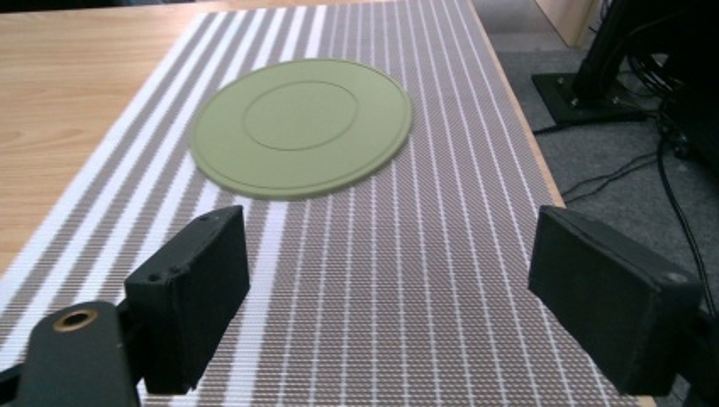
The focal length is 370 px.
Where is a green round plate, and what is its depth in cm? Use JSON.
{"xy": [300, 128], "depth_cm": 25.8}
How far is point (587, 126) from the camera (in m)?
1.246
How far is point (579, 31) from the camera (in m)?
1.567
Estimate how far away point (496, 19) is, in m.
1.812
